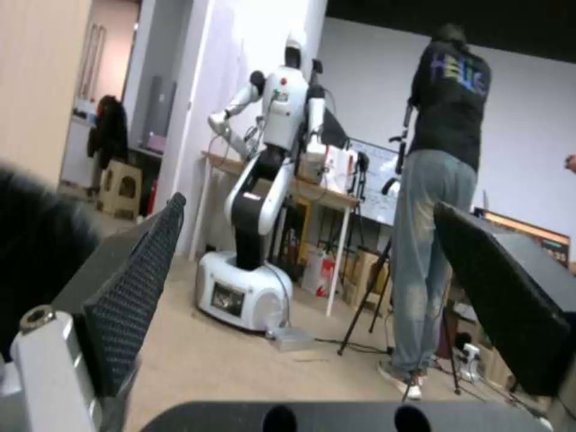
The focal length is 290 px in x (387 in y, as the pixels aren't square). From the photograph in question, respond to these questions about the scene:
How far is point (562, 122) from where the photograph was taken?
3.442 meters

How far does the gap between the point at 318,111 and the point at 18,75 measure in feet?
4.333

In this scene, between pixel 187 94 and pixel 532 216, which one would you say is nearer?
pixel 187 94

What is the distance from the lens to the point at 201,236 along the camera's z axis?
7.946 ft

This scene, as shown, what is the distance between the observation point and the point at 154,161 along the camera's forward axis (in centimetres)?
379.2

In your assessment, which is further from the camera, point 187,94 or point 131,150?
point 131,150

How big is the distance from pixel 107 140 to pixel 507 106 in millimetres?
4832

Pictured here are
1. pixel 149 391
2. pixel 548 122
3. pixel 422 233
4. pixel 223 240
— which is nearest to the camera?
pixel 149 391

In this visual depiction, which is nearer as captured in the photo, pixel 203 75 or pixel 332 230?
pixel 203 75

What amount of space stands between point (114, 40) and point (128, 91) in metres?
0.656

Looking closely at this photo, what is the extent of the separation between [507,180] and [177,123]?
12.413ft

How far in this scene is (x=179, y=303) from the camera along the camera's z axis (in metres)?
1.455

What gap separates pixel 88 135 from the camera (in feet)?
10.907

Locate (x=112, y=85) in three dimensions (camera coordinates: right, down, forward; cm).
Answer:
(-246.6, -137.9, 401.0)

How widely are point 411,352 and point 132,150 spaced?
12.363 feet

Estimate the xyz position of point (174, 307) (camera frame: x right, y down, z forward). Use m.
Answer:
(-0.550, 0.323, 1.392)

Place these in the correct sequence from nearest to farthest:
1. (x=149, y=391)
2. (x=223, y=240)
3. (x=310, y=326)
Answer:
(x=149, y=391)
(x=310, y=326)
(x=223, y=240)

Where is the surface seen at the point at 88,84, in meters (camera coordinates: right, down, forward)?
(-2.857, -1.414, 4.083)

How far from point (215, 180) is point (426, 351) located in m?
1.878

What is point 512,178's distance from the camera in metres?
3.532

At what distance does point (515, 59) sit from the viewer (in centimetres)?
358.4

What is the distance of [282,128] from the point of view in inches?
65.88

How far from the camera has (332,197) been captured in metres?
2.043
